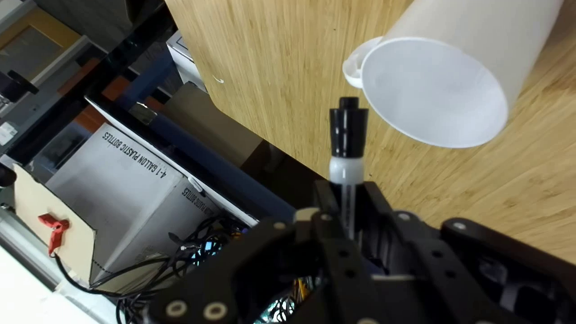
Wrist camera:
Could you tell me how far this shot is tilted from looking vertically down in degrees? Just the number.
73

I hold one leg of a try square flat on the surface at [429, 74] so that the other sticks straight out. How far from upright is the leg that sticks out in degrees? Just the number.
8

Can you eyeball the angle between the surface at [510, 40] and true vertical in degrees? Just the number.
3

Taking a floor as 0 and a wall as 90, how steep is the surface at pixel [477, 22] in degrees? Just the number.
86

